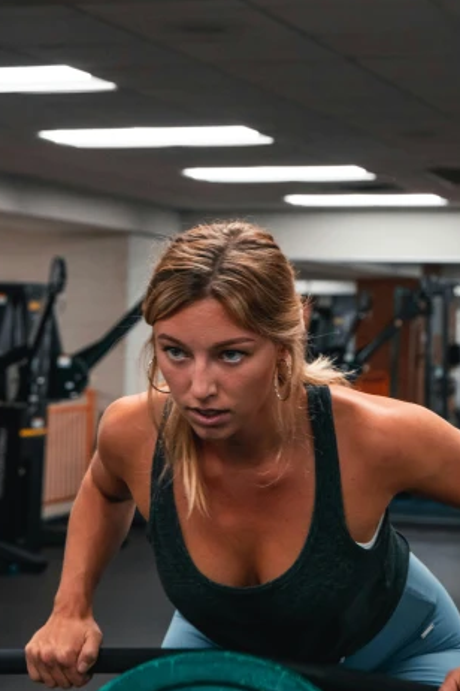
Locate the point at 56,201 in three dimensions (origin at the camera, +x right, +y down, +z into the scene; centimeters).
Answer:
(-118, -98, 908)

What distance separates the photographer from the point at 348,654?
1.54 meters

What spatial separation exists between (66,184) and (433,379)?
3.06 meters

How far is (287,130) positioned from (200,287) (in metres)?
5.16

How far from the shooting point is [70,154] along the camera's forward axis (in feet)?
24.4

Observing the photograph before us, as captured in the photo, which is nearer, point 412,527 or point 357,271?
point 412,527

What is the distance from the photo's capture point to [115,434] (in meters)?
1.54

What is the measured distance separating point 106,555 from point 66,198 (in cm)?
775

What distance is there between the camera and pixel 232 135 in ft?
21.5

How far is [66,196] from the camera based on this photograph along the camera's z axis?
30.1ft

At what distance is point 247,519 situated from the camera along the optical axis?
1.44 meters

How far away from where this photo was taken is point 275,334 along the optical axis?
1.34 meters

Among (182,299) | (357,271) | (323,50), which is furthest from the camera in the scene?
(357,271)

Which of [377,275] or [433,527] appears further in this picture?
[377,275]

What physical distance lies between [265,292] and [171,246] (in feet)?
0.38

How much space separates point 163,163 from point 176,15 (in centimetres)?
369

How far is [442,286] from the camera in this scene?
1005 cm

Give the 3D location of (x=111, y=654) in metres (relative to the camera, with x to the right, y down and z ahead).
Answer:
(-0.12, 0.32, 1.40)

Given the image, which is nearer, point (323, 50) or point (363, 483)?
point (363, 483)

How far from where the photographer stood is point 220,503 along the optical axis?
4.77 ft

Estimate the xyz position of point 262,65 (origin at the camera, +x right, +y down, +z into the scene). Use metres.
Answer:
(0.12, -1.02, 4.84)

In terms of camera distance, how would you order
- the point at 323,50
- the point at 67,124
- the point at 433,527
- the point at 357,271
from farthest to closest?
1. the point at 357,271
2. the point at 433,527
3. the point at 67,124
4. the point at 323,50

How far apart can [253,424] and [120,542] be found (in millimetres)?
315
